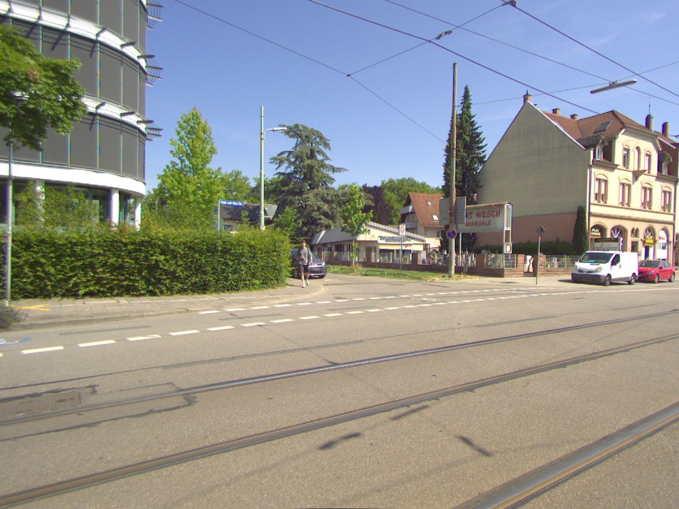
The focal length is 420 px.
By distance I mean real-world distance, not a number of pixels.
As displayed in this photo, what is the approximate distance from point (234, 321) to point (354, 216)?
23.6 m

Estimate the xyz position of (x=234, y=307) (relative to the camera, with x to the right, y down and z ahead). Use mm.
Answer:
(-2576, 1247, 10270)

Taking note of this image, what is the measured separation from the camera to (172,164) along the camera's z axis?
24.3 metres

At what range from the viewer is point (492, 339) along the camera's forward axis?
23.3 feet

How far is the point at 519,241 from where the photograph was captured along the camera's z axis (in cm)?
4048

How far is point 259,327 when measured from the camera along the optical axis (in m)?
7.60

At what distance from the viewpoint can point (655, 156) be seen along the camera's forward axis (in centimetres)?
4351

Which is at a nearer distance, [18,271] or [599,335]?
[599,335]

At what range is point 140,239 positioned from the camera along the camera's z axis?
12.2 m

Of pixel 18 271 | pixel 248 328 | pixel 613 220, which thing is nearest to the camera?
pixel 248 328

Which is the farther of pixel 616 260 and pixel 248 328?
pixel 616 260

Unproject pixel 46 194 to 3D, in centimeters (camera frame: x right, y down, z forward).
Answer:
(-1053, -208, 1503)

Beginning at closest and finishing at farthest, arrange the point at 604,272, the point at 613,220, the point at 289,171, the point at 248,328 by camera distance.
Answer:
the point at 248,328 < the point at 604,272 < the point at 613,220 < the point at 289,171

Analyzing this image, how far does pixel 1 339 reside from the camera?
6.59m

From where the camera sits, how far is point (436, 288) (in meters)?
16.3

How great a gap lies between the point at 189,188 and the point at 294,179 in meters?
54.8

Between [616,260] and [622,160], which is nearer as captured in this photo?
[616,260]

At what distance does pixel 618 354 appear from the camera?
6237mm

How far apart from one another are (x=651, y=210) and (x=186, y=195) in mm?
44720

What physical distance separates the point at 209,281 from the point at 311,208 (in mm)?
58663

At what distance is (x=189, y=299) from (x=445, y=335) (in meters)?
7.04

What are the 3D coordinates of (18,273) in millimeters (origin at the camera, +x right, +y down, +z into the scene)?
(-8240, 465, 10740)

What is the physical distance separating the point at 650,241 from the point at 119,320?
4994 cm
